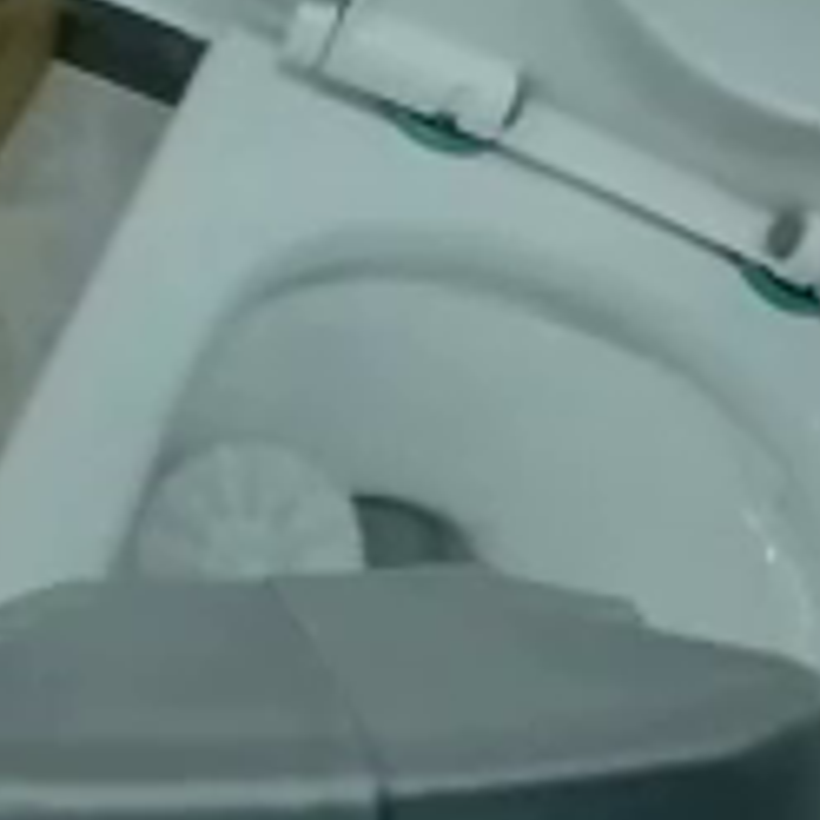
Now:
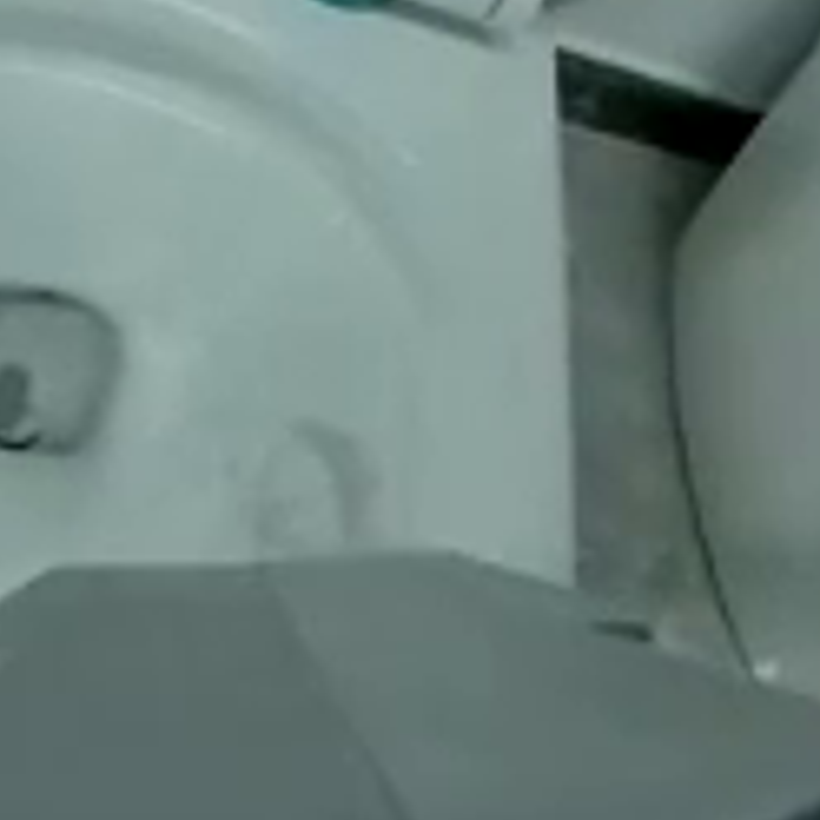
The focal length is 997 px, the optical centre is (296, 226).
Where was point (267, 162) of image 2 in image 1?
[686, 433]
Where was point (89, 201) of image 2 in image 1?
[497, 436]
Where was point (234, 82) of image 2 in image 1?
[681, 362]
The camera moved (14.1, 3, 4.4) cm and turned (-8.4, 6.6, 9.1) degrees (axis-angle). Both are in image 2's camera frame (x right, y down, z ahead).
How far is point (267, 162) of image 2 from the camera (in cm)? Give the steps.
Match in image 1: (686, 433)
Lens distortion: too large to triangulate
Depth ≈ 40.3 cm
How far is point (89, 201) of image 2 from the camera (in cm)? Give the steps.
Match in image 1: (497, 436)
Lens distortion: small
With the camera's turn undone = (497, 436) rotated by (8.4, -6.6, -9.1) degrees = (396, 261)
Disparity in x = 396 − 89 = 307 px
Pixels from centre = 396 − 296 = 100 px
Depth = (focal length × move right − pixels from centre × move ahead) / disparity = (997 × 14.1 − 100 × 4.4) / 307 = (14057.7 − 440) / 307 = 13617.7 / 307 = 44.4 cm
